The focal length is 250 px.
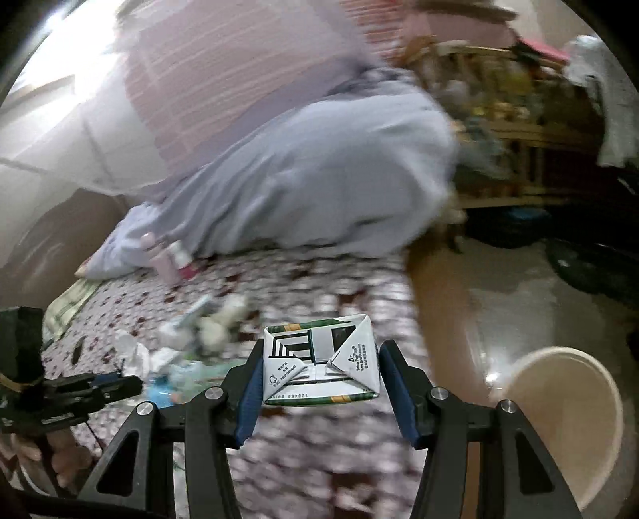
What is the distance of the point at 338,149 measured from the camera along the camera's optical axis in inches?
10.73

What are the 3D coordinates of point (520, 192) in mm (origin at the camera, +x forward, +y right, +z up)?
(692, 789, 359)

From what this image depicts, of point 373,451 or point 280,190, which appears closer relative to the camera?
point 373,451

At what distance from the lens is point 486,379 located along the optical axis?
0.189m

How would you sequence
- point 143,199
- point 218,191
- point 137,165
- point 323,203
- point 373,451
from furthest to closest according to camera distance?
point 143,199 > point 137,165 > point 218,191 > point 323,203 > point 373,451

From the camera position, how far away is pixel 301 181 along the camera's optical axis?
300 mm

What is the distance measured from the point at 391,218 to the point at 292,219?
13.9 cm

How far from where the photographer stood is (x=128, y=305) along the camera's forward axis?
0.634m

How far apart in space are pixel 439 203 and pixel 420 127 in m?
0.108

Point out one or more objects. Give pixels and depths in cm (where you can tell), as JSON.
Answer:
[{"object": "glossy floor", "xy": [519, 288], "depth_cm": 70.4}, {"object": "beige round bin", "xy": [567, 419]}]

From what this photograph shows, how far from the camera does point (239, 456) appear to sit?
0.676 ft

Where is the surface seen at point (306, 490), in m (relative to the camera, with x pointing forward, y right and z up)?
(0.163, -0.014, -0.188)

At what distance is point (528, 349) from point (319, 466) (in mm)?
744

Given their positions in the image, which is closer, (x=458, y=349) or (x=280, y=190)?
(x=458, y=349)

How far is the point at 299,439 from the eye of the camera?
20.3 centimetres

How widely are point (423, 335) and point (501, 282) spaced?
76.4 cm

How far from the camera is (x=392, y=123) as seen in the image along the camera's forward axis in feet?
0.852

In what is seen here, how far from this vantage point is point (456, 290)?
281mm
